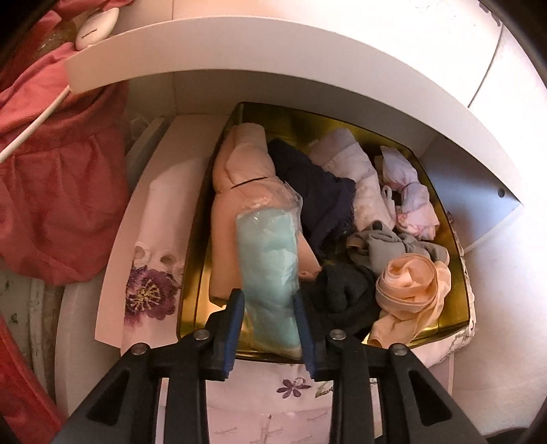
### Does the peach ribbon-edged garment at pixel (410,283) appear deeper in the image than the gold tin box at pixel (191,294)?
no

### Could you figure out which of the grey knotted cloth at pixel (386,249) and the white-lilac roll at pixel (352,171) is farther away? Tell me briefly.
Probably the white-lilac roll.

### How far does the spot at pixel (331,75) sit from the flower-embroidered cloth at pixel (150,290)? Answer in a sentence.
That's roughly 7.8 inches.

### Determine whether the spot at pixel (118,159) is positioned at a distance of less than 3.1 inches from the camera.
no

### Figure out whether the pink padded roll at pixel (239,164) or the spot at pixel (400,114) is nearer the camera. Answer in a sentence.
The pink padded roll at pixel (239,164) is closest.

### Need to know the nearer one: the spot at pixel (227,106) or the spot at pixel (310,199). Answer in a sentence.
It's the spot at pixel (310,199).

